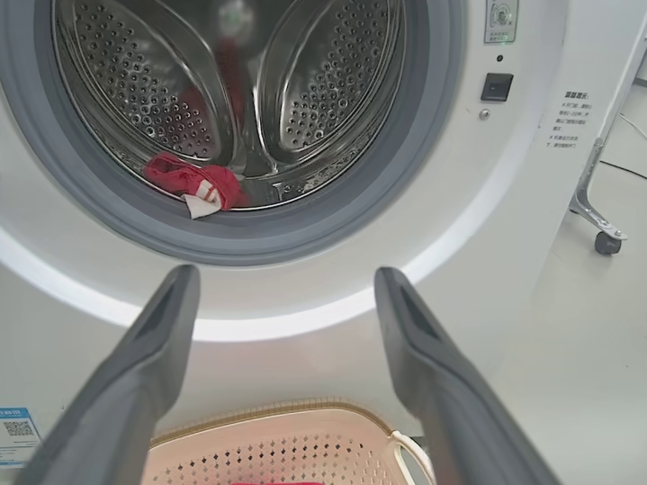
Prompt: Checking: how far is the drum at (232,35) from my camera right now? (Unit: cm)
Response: Somewhere near 57.8 centimetres.

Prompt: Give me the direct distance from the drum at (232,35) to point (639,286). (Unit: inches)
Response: Close to 36.7 inches.

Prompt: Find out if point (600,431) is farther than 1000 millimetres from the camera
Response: No

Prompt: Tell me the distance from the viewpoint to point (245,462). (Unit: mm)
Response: Maybe 444 millimetres.

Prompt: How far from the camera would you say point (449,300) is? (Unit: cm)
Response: That's 41.8 centimetres.

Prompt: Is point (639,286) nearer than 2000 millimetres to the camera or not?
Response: Yes

